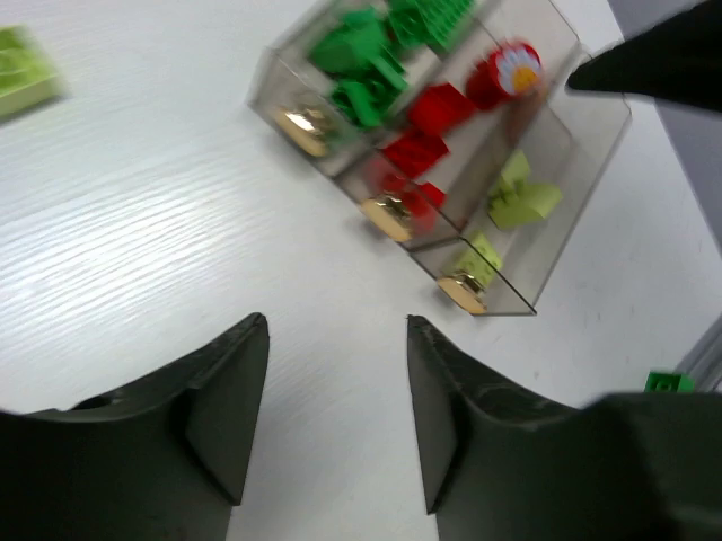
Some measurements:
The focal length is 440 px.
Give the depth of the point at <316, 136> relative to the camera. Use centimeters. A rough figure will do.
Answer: Depth: 28 cm.
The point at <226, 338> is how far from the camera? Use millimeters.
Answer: About 118 mm.
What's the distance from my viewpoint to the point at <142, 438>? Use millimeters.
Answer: Its depth is about 63 mm.
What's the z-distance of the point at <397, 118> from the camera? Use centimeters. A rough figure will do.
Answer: Somewhere near 35 cm.
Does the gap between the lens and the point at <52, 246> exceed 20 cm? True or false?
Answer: true
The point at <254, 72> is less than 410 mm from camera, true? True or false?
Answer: true
